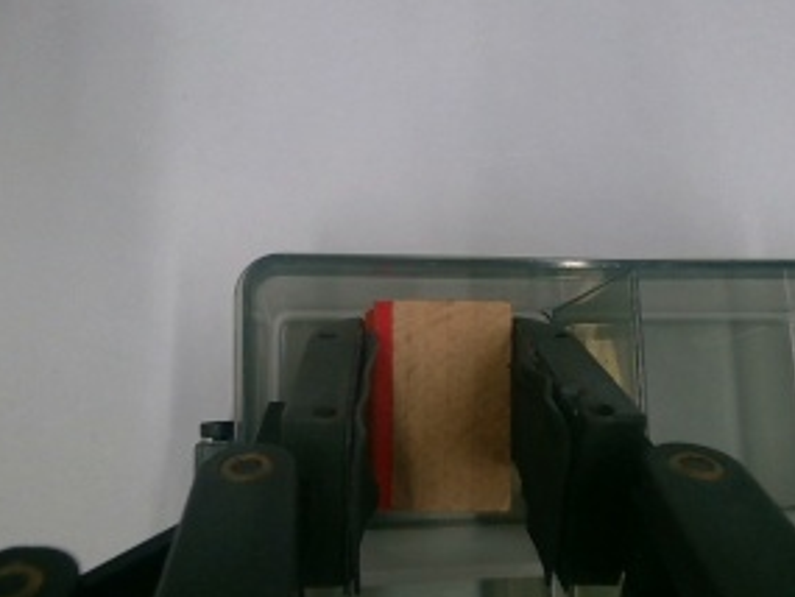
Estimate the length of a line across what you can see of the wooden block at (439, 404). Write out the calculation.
True size ≈ 3.0 cm
Opposite edges: (439, 302), (439, 514)
Size in pixels = 514 − 302 = 212 px
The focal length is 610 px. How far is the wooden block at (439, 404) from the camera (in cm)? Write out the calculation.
Depth = focal length × true size / size in pixels = 610 × 3.0 / 212 = 8.6 cm
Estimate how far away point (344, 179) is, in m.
0.143
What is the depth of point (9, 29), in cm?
13.9
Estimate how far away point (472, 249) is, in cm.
14.4
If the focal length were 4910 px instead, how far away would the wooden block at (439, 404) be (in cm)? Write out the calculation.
Depth = focal length × true size / size in pixels = 4910 × 3.0 / 212 = 69.5 cm
